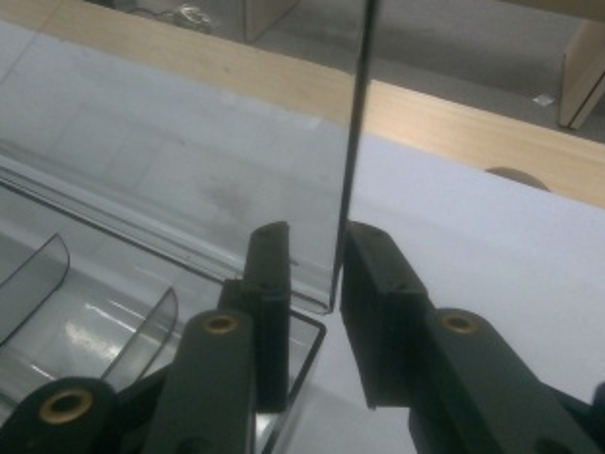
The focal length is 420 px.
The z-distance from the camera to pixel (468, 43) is 1873 mm.
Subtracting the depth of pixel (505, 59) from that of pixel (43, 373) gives -1643 mm.
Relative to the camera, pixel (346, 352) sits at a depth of 177 mm.
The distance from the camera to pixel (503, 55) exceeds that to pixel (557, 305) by 1624 mm.
